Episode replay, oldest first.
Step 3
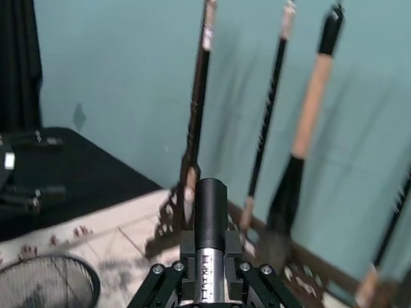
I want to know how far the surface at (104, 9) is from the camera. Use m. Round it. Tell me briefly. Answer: Somewhere near 0.61 m.
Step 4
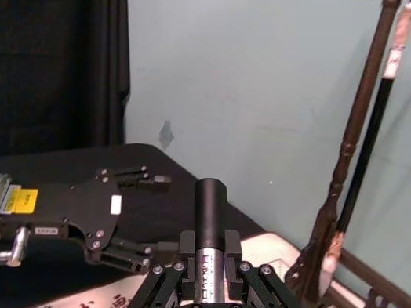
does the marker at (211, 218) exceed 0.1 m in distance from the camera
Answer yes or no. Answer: Yes.
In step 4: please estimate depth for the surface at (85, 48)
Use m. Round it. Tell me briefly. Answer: Approximately 0.84 m.
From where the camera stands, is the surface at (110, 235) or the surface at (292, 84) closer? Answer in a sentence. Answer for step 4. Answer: The nearer one is the surface at (110, 235).
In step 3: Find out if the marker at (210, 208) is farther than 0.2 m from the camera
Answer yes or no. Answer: No.
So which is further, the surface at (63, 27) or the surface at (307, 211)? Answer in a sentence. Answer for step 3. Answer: The surface at (63, 27) is further away.
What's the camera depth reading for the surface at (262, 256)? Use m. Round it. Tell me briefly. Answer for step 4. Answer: 0.44 m or so.
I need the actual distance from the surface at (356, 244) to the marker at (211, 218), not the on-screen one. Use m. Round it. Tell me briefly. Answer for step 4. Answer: About 0.30 m apart.
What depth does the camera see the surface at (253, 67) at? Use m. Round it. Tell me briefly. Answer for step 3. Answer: 0.42 m from the camera.
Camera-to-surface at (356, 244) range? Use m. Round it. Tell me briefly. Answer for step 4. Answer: Looks like 0.39 m.
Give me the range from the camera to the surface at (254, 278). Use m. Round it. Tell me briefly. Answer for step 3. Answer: Roughly 0.14 m.
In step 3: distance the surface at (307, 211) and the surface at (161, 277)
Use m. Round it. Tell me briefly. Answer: 0.32 m
